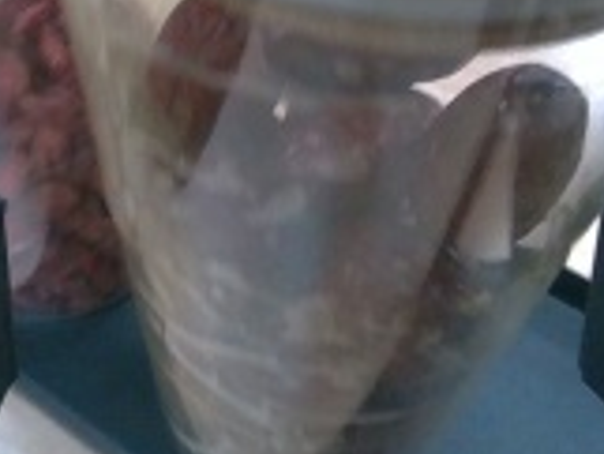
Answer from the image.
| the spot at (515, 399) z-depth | 8 inches. |
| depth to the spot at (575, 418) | 8 inches. |
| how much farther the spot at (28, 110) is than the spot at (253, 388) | 1 inch. |
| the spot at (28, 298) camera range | 7 inches. |
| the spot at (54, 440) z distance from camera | 8 inches. |
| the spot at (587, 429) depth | 8 inches. |
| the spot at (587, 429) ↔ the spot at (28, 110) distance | 5 inches. |
